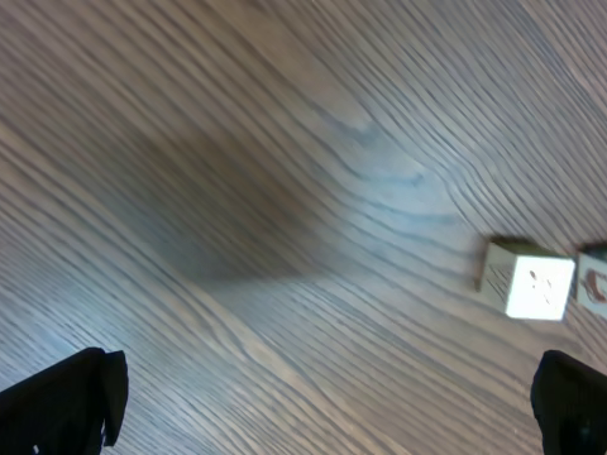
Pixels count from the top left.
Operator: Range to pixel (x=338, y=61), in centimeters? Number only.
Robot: 19.8
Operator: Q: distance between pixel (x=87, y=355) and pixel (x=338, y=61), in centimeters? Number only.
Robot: 16.6
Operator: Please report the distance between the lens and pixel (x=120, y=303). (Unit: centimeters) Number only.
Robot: 21.5
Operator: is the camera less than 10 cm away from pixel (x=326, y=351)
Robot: No.
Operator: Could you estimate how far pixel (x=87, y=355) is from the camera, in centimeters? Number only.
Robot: 8.8
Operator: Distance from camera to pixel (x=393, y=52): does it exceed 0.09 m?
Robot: Yes.
